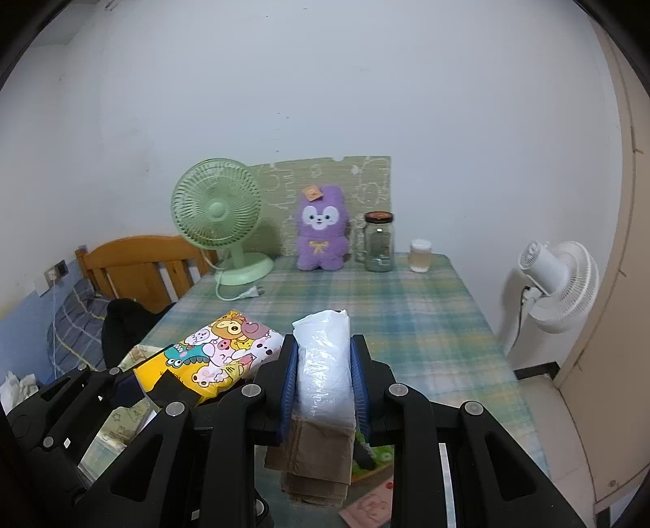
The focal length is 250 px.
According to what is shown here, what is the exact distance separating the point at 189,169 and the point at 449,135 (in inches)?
25.63

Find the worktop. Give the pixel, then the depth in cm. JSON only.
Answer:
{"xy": [427, 309], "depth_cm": 46.9}

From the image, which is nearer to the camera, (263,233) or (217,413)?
(217,413)

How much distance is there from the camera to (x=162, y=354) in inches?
4.23

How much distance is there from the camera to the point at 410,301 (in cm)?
49.8

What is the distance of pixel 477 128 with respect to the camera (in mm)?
500

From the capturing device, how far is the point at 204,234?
1.701 ft

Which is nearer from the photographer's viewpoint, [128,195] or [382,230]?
[382,230]

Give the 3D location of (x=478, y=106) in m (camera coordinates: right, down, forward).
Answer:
(0.428, -0.478, 0.465)

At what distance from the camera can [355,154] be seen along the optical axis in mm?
598

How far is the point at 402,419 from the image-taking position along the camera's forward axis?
65mm

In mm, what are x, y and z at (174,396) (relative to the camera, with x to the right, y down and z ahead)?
(-66, 52, 88)

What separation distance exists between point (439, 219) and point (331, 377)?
2.211 ft

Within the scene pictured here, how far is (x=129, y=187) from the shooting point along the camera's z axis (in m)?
0.69

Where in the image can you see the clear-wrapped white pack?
(323, 366)

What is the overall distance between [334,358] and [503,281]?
865 millimetres

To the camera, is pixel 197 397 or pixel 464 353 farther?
pixel 464 353

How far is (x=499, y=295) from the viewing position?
0.73 meters

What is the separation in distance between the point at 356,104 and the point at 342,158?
6.17 inches
